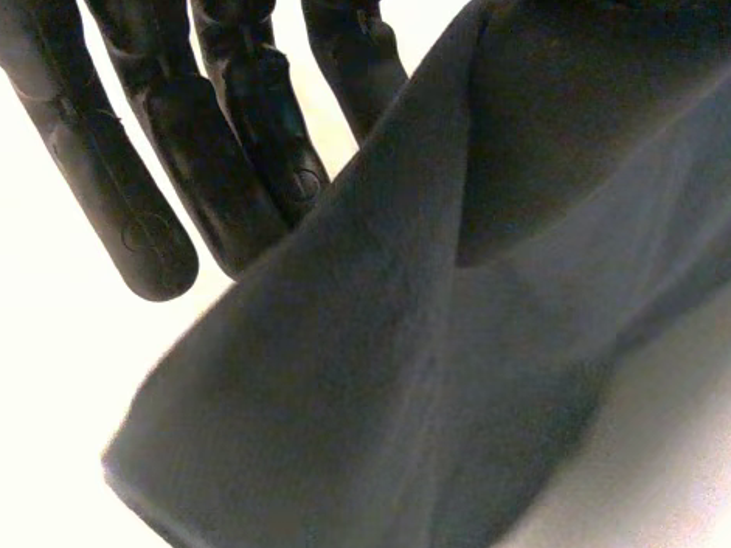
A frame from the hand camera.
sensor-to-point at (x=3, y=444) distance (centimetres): 51.8
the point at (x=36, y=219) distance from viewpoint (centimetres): 52.8
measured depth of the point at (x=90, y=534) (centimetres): 53.8
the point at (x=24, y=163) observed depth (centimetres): 52.6
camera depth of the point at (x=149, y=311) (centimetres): 55.6
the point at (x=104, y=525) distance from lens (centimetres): 54.2
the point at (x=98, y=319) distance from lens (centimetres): 54.2
